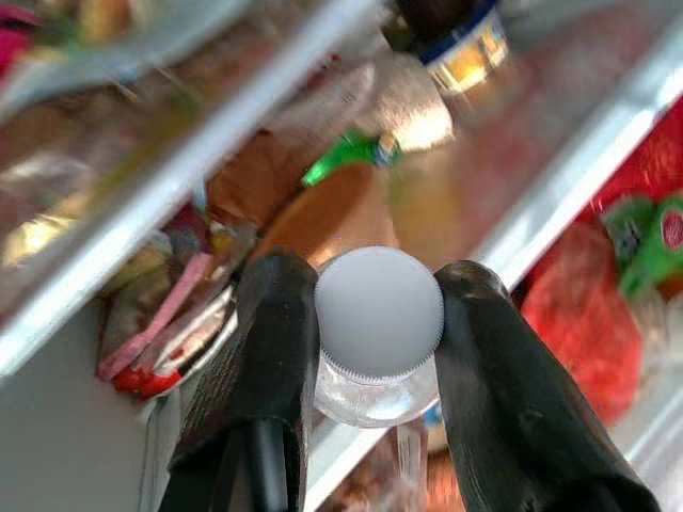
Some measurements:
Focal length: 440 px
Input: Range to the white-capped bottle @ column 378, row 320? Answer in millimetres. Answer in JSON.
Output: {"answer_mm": 90}
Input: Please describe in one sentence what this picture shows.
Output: Two black gripper fingers hold a clear container with a whitish-grey ridged cap in front of metal-edged shelves crowded with assorted colourful packages and other items.
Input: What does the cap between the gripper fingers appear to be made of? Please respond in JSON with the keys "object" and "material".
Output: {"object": "cap", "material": "plastic"}
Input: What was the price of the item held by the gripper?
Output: The photo cannot show its price.
